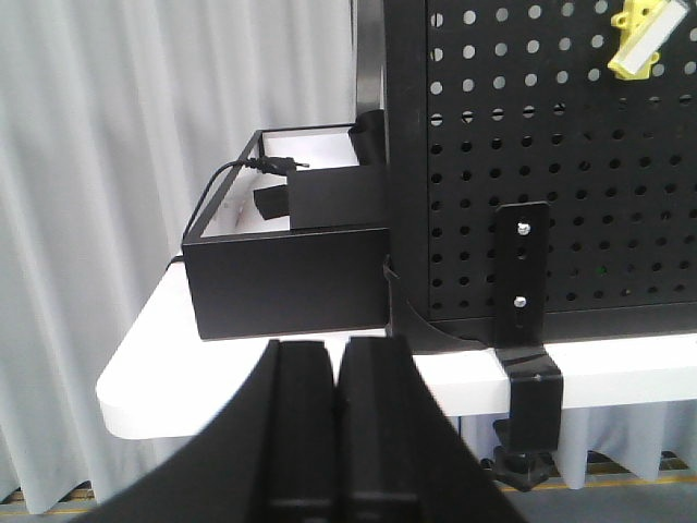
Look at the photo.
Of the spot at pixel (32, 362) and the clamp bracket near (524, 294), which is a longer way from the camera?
the spot at pixel (32, 362)

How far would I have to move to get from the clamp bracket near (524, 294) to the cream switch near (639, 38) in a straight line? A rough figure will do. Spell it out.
fifteen centimetres

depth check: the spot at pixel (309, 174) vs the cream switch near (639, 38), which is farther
the spot at pixel (309, 174)

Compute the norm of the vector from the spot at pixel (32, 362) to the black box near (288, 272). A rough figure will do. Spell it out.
one hundred twelve centimetres

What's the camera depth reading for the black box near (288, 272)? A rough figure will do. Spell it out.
thirty-five centimetres

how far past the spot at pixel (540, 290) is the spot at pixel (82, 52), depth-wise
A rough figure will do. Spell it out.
sixty-four centimetres

